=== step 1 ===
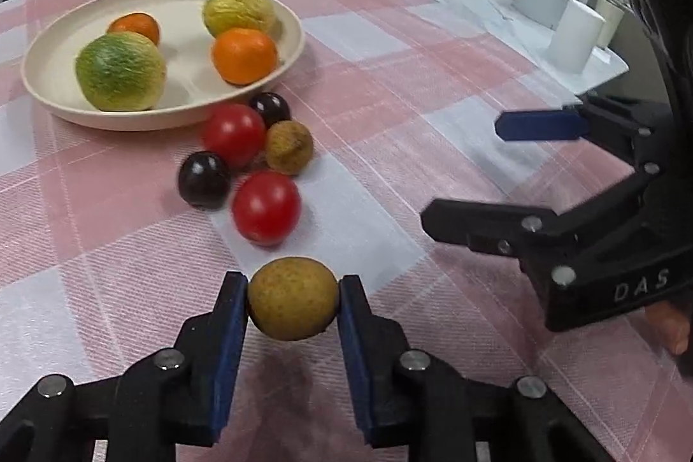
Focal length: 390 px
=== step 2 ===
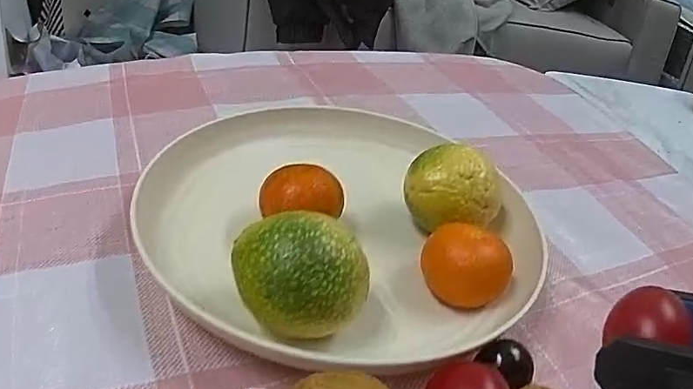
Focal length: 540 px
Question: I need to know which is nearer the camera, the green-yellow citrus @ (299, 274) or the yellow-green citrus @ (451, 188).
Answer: Comparing the green-yellow citrus @ (299, 274) with the yellow-green citrus @ (451, 188), the nearer to the camera is the green-yellow citrus.

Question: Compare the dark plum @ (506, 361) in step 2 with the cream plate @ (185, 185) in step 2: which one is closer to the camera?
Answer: Weighing the dark plum @ (506, 361) in step 2 against the cream plate @ (185, 185) in step 2 for camera distance, the nearer is the dark plum.

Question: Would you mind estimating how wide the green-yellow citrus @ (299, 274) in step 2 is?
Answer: A grasp on the green-yellow citrus @ (299, 274) in step 2 requires a jaw opening of about 47 mm.

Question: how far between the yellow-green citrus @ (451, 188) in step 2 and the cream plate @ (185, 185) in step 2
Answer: The distance of the yellow-green citrus @ (451, 188) in step 2 from the cream plate @ (185, 185) in step 2 is about 132 mm.

